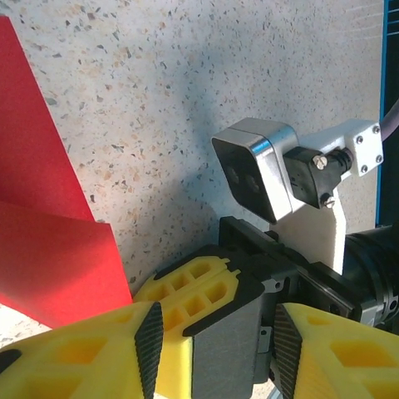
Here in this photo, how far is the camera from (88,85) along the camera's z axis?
0.450ft

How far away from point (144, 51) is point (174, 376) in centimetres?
14.7

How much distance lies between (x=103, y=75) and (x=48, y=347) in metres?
0.114

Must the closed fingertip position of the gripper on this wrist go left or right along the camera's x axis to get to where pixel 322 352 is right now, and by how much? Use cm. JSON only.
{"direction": "right", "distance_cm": 1.9}

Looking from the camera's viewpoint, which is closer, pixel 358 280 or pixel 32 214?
pixel 32 214

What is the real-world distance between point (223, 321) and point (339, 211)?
69 mm

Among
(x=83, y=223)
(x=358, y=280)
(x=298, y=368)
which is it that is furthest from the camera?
(x=358, y=280)

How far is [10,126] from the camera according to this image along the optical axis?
4.44 inches

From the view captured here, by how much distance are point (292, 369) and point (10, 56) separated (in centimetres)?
12.8

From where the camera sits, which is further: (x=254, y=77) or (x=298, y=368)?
(x=254, y=77)

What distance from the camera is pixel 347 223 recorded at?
45.5 centimetres

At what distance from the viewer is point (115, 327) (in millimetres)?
73

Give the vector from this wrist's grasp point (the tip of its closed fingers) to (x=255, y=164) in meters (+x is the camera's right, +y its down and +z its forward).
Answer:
(0.017, -0.049, 0.039)

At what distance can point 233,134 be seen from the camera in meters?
0.149

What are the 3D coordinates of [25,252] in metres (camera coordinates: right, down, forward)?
(-0.062, 0.019, 0.117)

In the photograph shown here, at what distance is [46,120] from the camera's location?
0.123 metres

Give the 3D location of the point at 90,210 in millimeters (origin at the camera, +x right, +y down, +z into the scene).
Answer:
(-47, 4, 142)

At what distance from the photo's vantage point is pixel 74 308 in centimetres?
13.8

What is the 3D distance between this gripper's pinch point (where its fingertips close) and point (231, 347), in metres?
0.054

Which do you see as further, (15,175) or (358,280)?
(358,280)

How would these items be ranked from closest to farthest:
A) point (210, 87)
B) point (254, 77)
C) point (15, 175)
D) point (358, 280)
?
point (15, 175) → point (358, 280) → point (210, 87) → point (254, 77)

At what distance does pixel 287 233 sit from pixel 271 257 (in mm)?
25

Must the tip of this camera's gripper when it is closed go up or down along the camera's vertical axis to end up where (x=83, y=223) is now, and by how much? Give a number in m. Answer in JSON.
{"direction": "up", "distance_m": 0.024}

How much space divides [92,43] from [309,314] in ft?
0.432

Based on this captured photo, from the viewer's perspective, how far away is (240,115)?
224mm

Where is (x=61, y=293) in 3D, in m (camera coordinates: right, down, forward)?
(-0.056, 0.038, 0.132)

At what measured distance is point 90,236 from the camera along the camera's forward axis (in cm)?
14.1
